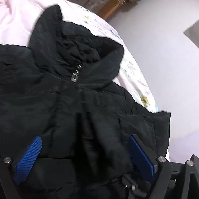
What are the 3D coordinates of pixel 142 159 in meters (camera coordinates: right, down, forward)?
(0.036, 0.048, 0.079)

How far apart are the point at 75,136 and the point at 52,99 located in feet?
0.223

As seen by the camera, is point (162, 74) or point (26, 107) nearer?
point (26, 107)

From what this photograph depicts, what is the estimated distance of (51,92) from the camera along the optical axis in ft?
0.553

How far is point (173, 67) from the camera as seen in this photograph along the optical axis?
1044 millimetres

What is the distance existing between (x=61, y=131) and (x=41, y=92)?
0.066 metres

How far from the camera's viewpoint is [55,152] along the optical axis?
0.464ft

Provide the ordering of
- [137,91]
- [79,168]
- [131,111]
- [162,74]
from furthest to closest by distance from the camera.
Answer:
[162,74]
[137,91]
[131,111]
[79,168]

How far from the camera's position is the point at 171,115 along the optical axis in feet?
3.275

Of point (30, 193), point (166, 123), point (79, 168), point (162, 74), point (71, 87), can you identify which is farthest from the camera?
point (162, 74)

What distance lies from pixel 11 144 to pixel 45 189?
7.6 centimetres

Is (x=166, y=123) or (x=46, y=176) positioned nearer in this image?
(x=46, y=176)

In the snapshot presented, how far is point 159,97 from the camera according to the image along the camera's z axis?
44.67 inches

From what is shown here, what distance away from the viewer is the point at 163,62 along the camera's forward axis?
113.9 cm

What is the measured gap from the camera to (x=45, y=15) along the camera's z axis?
0.214m

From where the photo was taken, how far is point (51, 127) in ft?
0.482

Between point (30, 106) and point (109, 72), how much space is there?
0.702 feet

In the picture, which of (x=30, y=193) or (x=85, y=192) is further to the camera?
(x=85, y=192)

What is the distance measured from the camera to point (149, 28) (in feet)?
4.302

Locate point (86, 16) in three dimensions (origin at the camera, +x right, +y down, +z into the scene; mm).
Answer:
(-78, -631, 700)

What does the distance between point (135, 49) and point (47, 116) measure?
5.371 ft

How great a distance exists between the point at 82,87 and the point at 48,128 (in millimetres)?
125

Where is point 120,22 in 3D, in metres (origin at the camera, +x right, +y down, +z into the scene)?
(0.448, -1.449, 1.796)
